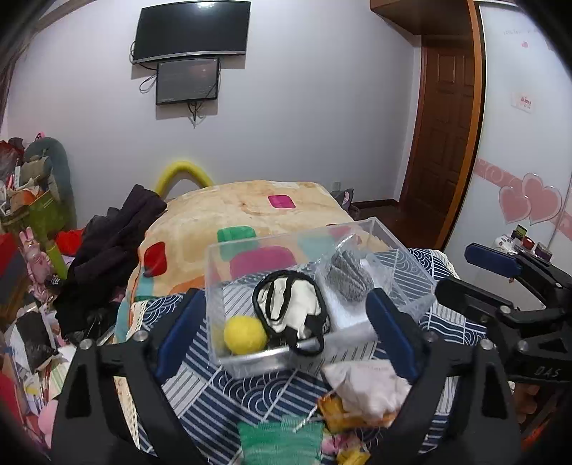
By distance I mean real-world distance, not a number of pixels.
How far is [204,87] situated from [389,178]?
1.970m

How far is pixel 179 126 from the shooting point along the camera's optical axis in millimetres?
1189

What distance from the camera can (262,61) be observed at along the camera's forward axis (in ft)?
3.779

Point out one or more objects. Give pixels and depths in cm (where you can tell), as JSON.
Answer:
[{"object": "beige blanket", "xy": [250, 207], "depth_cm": 72.6}, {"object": "yellow ball", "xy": [245, 334], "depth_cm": 20.8}, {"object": "blue patterned cloth", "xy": [228, 396], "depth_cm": 18.1}, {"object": "wooden door", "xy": [442, 143], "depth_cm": 154.5}, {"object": "white cloth bag", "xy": [368, 385], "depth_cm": 13.6}, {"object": "clear plastic box", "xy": [214, 285]}]

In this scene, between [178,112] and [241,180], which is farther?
[241,180]

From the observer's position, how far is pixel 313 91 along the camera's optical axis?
54.78 inches

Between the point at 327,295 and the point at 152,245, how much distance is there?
493 millimetres

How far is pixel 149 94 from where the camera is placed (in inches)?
38.96

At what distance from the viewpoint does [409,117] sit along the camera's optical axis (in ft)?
5.956

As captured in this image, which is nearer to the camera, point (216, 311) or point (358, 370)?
point (358, 370)

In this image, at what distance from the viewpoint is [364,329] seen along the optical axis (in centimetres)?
18.7

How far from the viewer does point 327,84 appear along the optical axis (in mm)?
1395

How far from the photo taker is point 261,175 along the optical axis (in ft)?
5.282

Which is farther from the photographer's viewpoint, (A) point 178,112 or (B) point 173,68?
(A) point 178,112

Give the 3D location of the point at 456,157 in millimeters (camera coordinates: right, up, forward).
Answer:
(1507, 650, 1437)

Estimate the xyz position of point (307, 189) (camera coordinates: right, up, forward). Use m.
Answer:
(0.088, 0.179, 0.925)

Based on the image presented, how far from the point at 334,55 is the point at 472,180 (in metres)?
1.323

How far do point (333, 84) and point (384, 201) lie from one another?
140.1 centimetres
